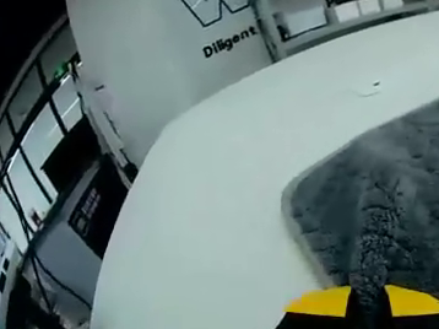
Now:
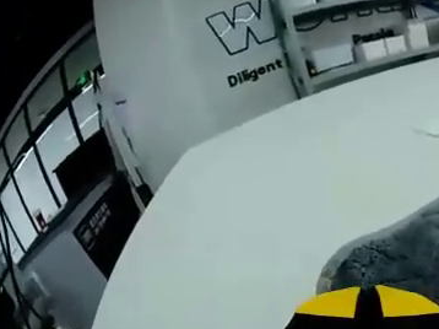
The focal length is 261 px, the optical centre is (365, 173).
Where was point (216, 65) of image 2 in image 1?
[190, 38]
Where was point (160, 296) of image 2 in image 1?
[148, 244]
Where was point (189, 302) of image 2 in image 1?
[169, 242]
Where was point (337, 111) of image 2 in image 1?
[296, 76]
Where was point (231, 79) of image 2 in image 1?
[206, 50]
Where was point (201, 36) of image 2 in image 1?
[174, 11]
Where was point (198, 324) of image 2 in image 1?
[175, 255]
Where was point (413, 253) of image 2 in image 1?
[315, 186]
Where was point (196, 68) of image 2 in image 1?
[171, 43]
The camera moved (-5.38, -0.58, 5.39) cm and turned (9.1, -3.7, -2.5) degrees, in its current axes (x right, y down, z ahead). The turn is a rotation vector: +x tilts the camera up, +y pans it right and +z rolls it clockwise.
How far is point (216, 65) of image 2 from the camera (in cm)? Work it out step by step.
Match in image 1: (190, 38)
Lens distortion: too large to triangulate
Depth by eye ≈ 190.6 cm
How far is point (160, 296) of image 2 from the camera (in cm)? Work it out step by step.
Match in image 1: (148, 244)
Lens distortion: too large to triangulate
Depth by eye ≈ 15.7 cm
